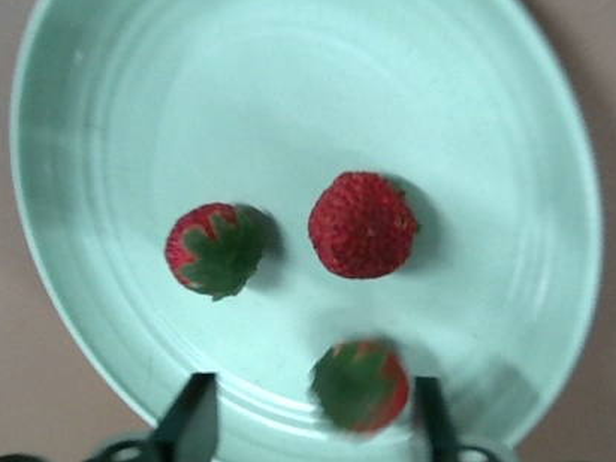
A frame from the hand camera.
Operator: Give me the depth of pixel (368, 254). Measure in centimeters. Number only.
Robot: 16.2
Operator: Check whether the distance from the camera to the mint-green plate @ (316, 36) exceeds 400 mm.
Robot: no
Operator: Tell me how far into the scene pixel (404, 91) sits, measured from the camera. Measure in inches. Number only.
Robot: 6.5
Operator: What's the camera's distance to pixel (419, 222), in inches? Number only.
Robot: 6.9
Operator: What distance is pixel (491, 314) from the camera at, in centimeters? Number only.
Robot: 16.9
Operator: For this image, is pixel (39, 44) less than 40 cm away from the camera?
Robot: yes
